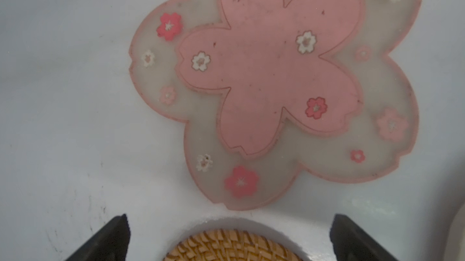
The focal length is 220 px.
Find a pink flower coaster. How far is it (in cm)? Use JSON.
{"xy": [273, 57], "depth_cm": 11.8}
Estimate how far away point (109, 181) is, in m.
0.137
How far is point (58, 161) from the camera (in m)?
0.142
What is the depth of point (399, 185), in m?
0.109
